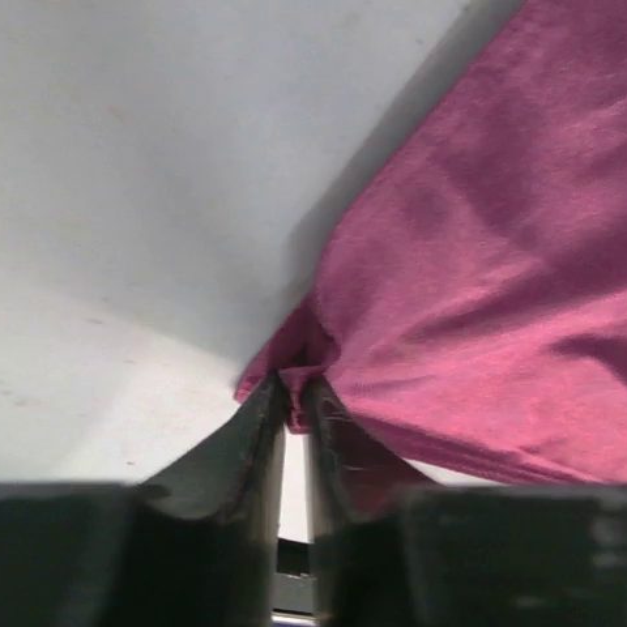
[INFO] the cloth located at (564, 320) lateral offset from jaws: 7 centimeters to the right.
